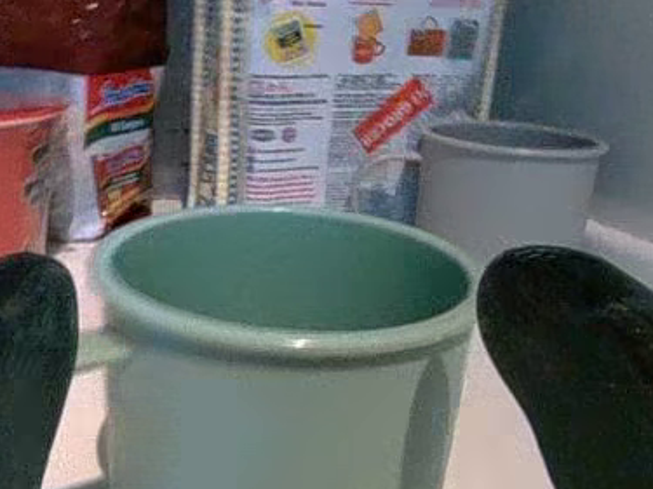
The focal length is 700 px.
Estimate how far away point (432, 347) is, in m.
0.127
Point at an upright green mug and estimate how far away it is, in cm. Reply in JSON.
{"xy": [279, 415], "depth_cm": 12.8}
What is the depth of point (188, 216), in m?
0.182
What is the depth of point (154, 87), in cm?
42.9
